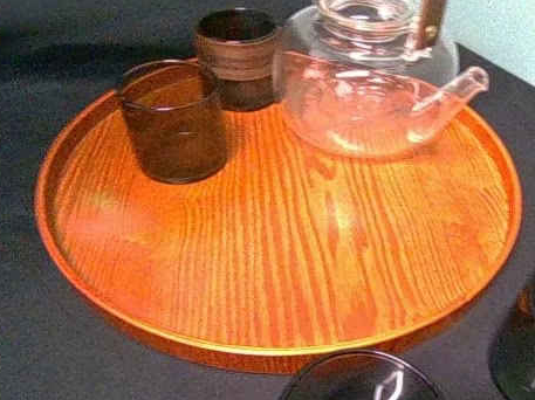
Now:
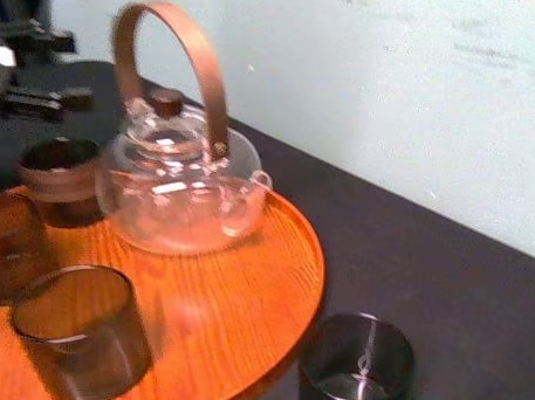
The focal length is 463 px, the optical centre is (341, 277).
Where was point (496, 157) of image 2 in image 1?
out of view
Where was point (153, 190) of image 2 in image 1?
[337, 75]
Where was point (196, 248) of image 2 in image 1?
[373, 151]
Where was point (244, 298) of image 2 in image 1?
[423, 216]
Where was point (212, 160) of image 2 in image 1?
[416, 48]
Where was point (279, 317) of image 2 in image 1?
[464, 244]
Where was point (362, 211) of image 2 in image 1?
out of view
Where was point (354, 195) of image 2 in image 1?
out of view
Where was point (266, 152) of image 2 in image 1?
hidden
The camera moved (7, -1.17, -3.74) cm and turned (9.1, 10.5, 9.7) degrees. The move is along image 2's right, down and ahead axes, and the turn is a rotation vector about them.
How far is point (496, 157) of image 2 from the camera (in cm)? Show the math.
Same point in image 1: out of view, so can't triangulate
Depth ≈ 42.4 cm
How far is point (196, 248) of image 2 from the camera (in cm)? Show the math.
Same point in image 1: (373, 151)
Lens distortion: small
Corrected for the turn = (373, 151) rotated by (-9.1, -10.5, -9.7) degrees = (273, 230)
Parallax in x = 273 − 196 = 77 px
Pixels from centre = 273 − 341 = -68 px
Depth = (focal length × move right − pixels from centre × move ahead) / parallax = (463 × 7 − (-68) × (-3.74)) / 77 = (3241 − 254.32) / 77 = 2986.68 / 77 = 38.8 cm
